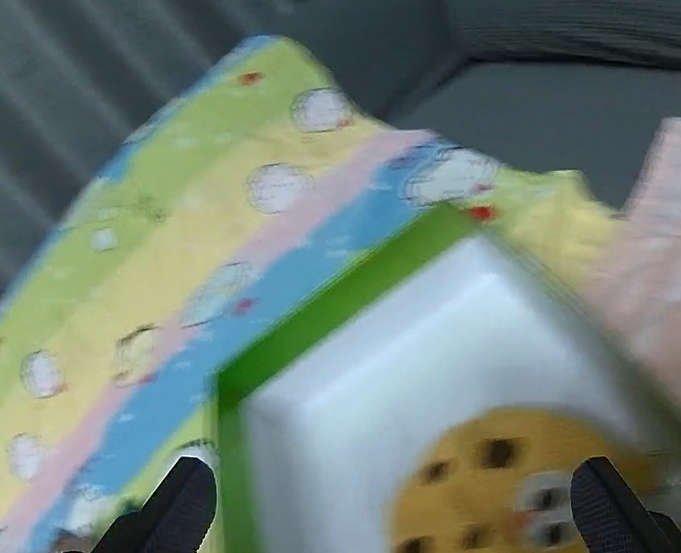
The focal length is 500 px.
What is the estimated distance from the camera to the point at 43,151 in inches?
37.33

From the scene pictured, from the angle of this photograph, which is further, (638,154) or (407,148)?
(407,148)

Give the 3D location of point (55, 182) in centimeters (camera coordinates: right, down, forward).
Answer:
(-64.3, -22.3, 97.7)

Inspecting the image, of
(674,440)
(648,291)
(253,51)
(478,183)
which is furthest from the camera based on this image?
(253,51)

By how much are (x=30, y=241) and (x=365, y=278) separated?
97.8cm

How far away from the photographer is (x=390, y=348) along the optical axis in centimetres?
34.3

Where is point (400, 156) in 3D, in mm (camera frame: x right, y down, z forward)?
(68, -140, 566)

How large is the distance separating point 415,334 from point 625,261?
0.151m

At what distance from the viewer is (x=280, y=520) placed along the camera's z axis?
0.268 m

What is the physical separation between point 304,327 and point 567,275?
178 mm

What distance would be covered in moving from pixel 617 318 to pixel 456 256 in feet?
0.372

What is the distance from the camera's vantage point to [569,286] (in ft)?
0.984

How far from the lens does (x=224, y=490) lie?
0.817ft

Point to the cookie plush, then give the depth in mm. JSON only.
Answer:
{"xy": [497, 549], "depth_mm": 176}

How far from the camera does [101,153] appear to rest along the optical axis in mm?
1006

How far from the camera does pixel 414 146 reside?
1.868ft

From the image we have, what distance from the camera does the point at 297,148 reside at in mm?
677

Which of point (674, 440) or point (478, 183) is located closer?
point (674, 440)
